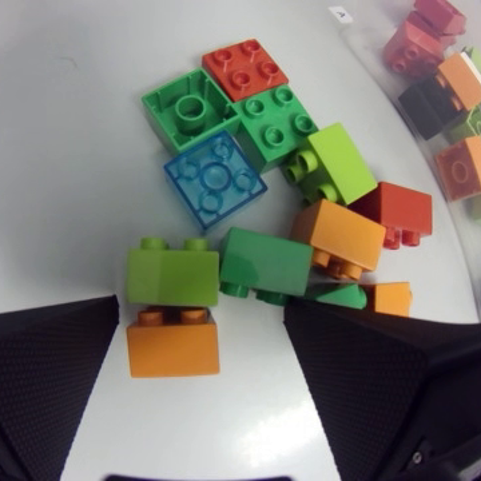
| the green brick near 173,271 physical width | 19 mm |
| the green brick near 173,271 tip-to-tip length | 31 mm |
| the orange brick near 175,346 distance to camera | 97 mm |
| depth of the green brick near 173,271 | 101 mm |
